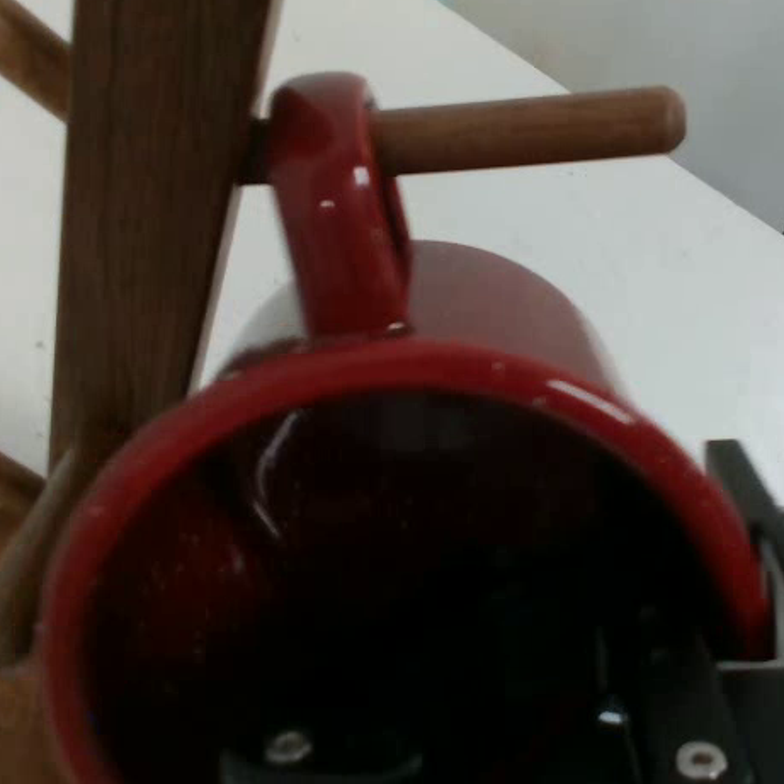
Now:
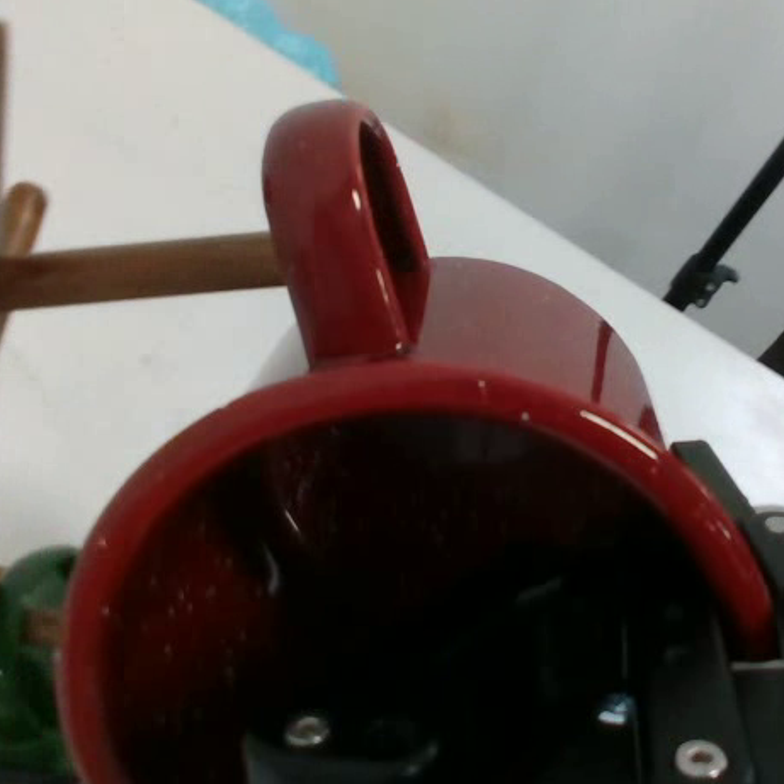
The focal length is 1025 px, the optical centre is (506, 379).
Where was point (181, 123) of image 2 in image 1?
[297, 41]
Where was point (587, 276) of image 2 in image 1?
[713, 212]
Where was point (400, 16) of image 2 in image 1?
out of view
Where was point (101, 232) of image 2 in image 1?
hidden
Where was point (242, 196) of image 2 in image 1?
hidden
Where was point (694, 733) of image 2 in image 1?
on the gripper
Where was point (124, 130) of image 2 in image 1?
hidden
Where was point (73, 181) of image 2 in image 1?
hidden
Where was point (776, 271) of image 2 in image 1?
out of view
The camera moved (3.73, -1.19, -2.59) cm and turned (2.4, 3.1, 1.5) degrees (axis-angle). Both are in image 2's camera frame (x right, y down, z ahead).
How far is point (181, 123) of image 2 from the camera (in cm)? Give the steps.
Same point in image 1: (297, 41)
Lens distortion: small
Corrected for the turn = (297, 41) rotated by (-2.4, -3.1, -1.5) degrees = (233, 90)
Shift in x = 233 − 181 = 52 px
Pixels from centre = 233 − 506 = -273 px
Depth = (focal length × move right − pixels from centre × move ahead) / shift = (1025 × 3.73 − (-273) × (-2.59)) / 52 = (3823.25 − 707.07) / 52 = 3116.18 / 52 = 59.9 cm
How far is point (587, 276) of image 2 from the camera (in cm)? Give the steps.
Same point in image 1: (713, 212)
Lens distortion: small
Corrected for the turn = (713, 212) rotated by (-2.4, -3.1, -1.5) degrees = (651, 253)
Shift in x = 651 − 587 = 64 px
Pixels from centre = 651 − 506 = 145 px
Depth = (focal length × move right − pixels from centre × move ahead) / shift = (1025 × 3.73 − 145 × (-2.59)) / 64 = (3823.25 − (-375.55)) / 64 = 4198.8 / 64 = 65.6 cm
